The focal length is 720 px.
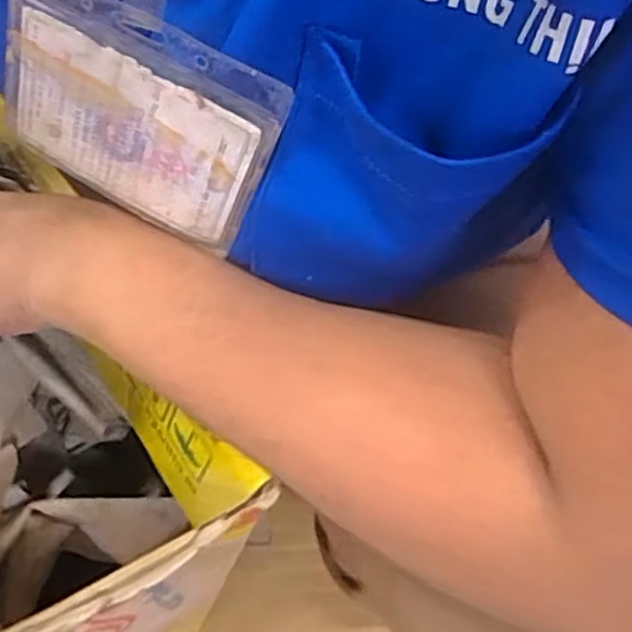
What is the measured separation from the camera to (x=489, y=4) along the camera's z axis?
0.172 metres

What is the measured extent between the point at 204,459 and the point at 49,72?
165 millimetres

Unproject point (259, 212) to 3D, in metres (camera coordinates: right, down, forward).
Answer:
(-0.020, -0.035, 0.238)

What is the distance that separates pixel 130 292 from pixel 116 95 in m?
0.070

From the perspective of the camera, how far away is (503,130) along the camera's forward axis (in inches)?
7.11

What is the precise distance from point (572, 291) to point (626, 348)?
0.020m

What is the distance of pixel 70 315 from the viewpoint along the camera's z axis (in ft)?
0.831

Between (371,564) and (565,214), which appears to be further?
(371,564)

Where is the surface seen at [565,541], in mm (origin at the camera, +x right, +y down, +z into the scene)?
(59, 54, 206)

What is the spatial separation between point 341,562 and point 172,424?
0.333 feet

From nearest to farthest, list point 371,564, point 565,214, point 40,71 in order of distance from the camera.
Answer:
1. point 565,214
2. point 40,71
3. point 371,564

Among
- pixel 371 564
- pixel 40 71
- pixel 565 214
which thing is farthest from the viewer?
pixel 371 564

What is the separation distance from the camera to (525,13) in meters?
0.164

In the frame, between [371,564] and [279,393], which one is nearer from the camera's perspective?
[279,393]

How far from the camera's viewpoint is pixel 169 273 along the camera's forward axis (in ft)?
0.814

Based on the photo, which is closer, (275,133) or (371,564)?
(275,133)

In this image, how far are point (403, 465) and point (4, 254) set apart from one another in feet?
0.536

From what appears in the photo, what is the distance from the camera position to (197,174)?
0.234 meters

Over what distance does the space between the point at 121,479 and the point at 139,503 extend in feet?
0.339

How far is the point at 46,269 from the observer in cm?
25.6

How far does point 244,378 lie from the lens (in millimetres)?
236

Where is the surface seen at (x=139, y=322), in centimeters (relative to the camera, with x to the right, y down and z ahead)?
(-6.2, 0.2, 24.6)

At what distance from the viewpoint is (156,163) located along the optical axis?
0.778 feet
